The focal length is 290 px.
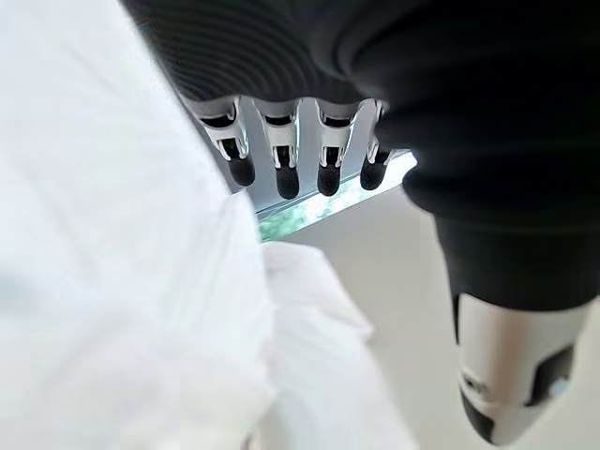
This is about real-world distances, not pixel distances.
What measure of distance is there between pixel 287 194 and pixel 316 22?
0.148 m

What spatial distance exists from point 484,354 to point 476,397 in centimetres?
1.7

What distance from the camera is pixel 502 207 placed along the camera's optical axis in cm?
5.3

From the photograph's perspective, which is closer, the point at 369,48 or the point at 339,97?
the point at 369,48

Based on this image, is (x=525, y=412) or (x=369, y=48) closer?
(x=369, y=48)

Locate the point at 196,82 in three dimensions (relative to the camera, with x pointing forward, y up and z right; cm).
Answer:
(8.1, 4.4, -3.0)

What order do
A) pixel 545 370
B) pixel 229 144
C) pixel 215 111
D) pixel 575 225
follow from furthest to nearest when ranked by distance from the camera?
pixel 229 144 → pixel 215 111 → pixel 545 370 → pixel 575 225

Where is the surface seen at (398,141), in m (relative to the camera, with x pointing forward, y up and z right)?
(0.061, 0.021, 0.019)

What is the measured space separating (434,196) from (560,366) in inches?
2.06

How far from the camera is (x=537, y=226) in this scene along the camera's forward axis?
0.052 m

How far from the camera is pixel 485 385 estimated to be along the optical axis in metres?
0.078

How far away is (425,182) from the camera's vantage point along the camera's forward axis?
2.43 inches

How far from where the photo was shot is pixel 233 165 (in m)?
0.174

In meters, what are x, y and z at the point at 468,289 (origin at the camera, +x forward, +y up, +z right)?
(0.069, -0.011, 0.038)

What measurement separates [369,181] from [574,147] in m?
0.138

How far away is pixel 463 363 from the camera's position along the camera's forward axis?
0.267 ft

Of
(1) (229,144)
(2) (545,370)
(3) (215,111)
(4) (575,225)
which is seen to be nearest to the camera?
(4) (575,225)

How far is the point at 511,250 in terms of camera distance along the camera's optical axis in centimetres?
5.7

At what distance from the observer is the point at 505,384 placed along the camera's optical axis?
75 mm

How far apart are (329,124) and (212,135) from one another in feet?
0.198

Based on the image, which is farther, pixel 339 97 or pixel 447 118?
pixel 339 97

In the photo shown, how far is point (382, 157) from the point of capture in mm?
157
